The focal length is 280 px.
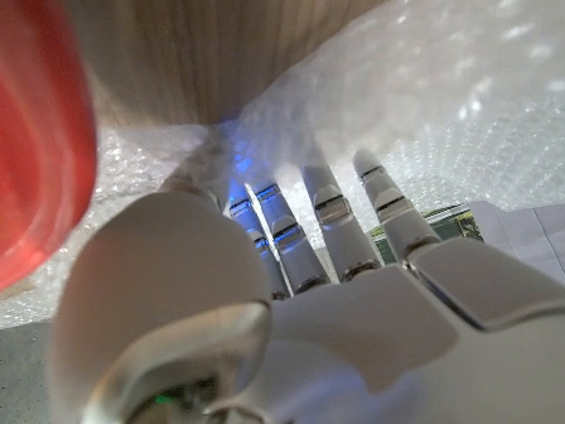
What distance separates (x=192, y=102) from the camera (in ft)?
0.36

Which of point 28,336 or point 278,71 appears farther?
point 28,336

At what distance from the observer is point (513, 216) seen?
0.48 m

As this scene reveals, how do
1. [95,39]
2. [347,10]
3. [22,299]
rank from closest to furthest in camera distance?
[95,39] < [347,10] < [22,299]

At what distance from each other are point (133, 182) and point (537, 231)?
581 mm

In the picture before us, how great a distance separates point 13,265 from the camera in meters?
0.06

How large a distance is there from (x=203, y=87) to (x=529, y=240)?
1.894 ft

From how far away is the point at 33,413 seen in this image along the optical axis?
0.61 metres

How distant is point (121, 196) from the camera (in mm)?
146

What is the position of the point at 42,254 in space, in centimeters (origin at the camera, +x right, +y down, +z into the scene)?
(-5.3, 0.9, 6.2)

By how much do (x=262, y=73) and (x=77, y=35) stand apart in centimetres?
5.9

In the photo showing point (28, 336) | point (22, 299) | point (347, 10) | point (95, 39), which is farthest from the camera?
point (28, 336)

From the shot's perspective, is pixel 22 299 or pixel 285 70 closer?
pixel 285 70

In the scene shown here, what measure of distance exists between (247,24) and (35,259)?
8.3 centimetres

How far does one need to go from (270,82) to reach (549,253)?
1.808 feet

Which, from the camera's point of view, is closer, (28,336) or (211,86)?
(211,86)

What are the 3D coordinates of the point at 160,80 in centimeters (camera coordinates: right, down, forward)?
(-4.1, -4.1, 9.5)

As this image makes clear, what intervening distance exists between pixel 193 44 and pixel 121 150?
55 millimetres

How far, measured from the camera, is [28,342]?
656mm

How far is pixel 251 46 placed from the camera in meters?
0.10

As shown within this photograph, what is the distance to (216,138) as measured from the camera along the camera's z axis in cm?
12.4

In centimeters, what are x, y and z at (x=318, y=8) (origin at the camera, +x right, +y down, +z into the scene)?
(1.2, -6.3, 9.5)

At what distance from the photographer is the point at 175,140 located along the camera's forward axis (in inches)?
4.76
